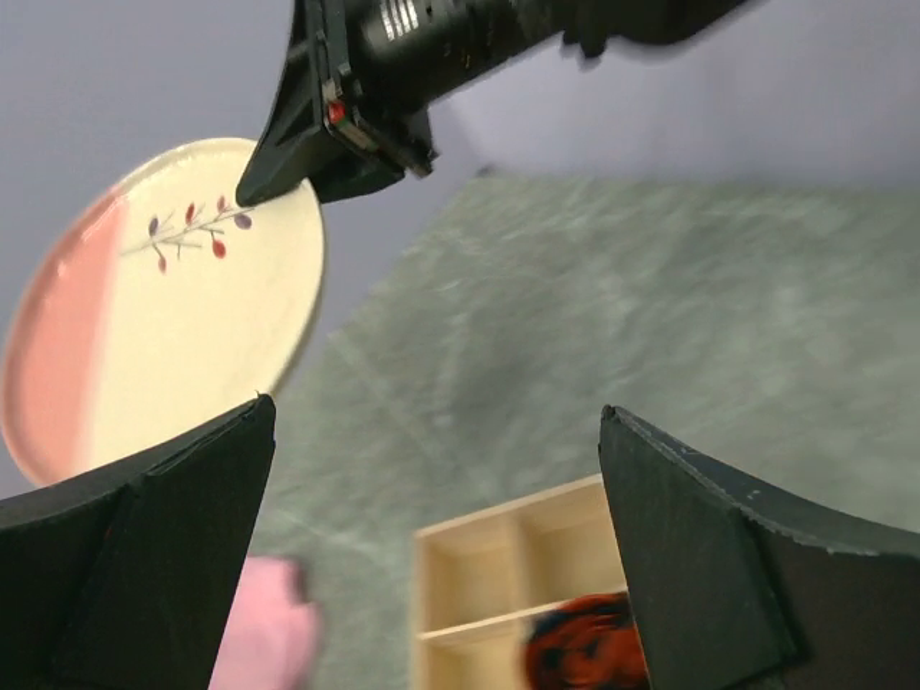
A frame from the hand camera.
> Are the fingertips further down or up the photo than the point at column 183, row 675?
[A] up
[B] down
A
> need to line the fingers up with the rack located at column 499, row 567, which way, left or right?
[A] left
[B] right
B
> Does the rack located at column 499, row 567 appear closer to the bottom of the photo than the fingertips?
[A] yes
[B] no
A
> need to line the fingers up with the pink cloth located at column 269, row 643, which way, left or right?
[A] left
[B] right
A
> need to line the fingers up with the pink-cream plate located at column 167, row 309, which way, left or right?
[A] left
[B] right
A
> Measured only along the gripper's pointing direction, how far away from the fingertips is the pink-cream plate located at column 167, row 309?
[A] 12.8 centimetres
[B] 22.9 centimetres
A
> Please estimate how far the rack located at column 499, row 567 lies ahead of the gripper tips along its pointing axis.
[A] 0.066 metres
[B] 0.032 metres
A
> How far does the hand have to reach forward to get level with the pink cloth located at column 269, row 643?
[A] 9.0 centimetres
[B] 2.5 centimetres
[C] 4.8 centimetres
B
